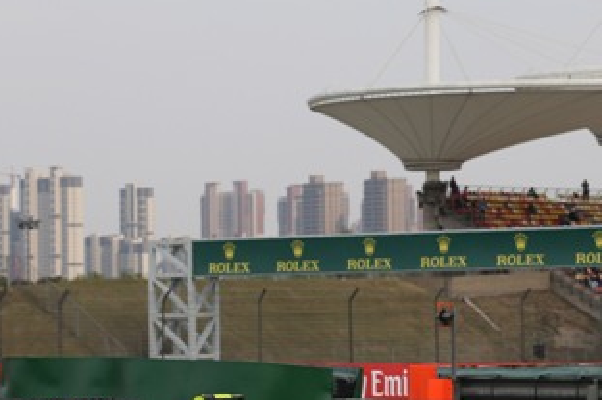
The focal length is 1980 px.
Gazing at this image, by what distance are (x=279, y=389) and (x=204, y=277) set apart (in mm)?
28113

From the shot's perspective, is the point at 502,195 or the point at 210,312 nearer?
the point at 210,312

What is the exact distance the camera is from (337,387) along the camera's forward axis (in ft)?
52.3

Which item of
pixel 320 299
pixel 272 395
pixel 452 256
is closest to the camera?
pixel 272 395

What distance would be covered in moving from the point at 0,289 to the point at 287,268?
10.9 meters

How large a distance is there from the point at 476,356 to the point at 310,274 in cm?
692

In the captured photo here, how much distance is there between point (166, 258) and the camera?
45.0 m

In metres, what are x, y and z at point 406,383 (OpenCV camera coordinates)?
(1.92, 3.33, 35.77)

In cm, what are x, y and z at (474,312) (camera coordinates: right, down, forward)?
(448, 291, 5108)

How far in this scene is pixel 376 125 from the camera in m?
68.9

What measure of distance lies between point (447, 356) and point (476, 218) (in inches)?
690

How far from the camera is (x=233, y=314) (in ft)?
171

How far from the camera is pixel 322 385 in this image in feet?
50.7

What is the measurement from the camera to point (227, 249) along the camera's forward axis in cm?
4310

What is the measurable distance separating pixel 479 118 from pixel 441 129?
1418 mm

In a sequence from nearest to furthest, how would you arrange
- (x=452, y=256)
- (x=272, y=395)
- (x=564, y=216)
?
(x=272, y=395)
(x=452, y=256)
(x=564, y=216)

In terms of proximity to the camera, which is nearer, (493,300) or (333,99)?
(493,300)

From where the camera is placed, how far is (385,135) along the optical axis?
228 ft

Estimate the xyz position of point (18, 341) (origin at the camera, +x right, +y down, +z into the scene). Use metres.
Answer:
(-6.88, 3.44, 48.13)

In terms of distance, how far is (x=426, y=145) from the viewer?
6894 cm

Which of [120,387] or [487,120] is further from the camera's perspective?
[487,120]

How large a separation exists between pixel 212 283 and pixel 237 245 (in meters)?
1.53

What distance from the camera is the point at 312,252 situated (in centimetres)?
4211
